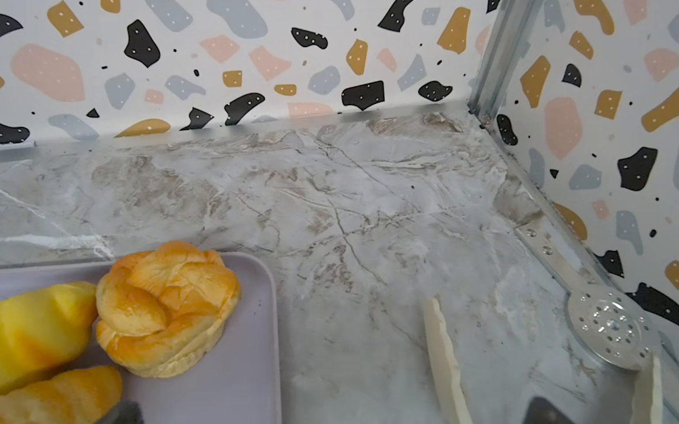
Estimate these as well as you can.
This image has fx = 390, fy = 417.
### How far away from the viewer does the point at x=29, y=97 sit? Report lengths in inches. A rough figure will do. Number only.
15

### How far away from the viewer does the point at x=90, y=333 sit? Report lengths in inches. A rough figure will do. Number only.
10

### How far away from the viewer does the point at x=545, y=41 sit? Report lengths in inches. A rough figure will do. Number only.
17

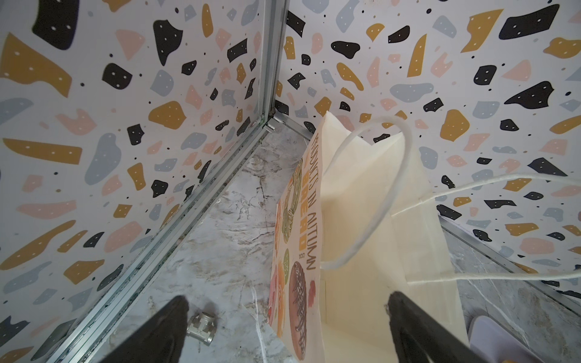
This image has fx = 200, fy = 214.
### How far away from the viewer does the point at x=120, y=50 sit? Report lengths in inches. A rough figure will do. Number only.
8

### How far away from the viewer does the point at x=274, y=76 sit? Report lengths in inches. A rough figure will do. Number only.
18

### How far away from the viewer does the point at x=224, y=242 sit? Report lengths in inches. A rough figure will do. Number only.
16

